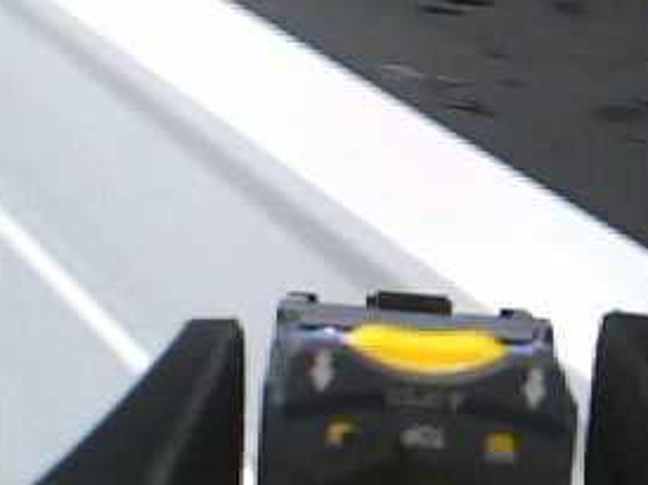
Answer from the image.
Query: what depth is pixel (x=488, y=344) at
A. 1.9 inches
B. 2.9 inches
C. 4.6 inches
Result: C. 4.6 inches
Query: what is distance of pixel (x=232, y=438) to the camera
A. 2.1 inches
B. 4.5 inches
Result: B. 4.5 inches
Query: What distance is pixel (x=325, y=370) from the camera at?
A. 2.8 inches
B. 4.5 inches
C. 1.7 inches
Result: B. 4.5 inches
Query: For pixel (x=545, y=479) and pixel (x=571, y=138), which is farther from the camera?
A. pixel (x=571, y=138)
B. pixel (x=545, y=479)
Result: A. pixel (x=571, y=138)
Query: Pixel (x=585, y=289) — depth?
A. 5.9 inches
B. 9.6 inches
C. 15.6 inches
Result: C. 15.6 inches
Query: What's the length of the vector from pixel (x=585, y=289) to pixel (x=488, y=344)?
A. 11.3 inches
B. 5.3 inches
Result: A. 11.3 inches
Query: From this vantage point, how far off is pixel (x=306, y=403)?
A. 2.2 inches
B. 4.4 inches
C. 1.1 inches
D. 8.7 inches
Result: B. 4.4 inches
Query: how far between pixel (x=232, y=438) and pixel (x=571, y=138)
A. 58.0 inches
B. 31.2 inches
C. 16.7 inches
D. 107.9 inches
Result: C. 16.7 inches
